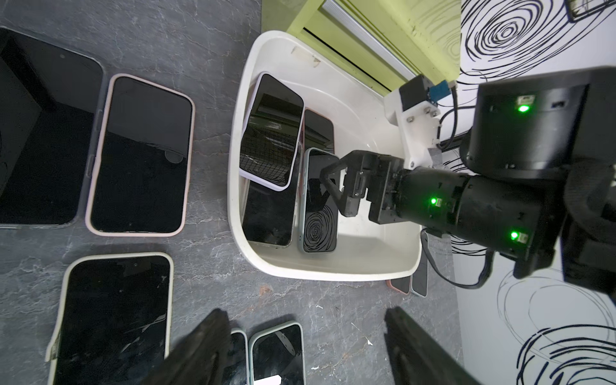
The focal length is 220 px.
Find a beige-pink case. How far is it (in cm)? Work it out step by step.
Pixel: (140, 153)
Endpoints: (133, 236), (151, 82)
Size in the image = √((151 − 133)² + (236 − 82)²) = 155 px
Actual size ≈ 15.3 cm
Distance from the camera = focal length × actual size / size in the image = 220 × 15.3 / 155 = 21.7 cm
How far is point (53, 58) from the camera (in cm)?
19.2
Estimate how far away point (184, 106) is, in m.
0.25
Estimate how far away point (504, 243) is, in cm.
15.4
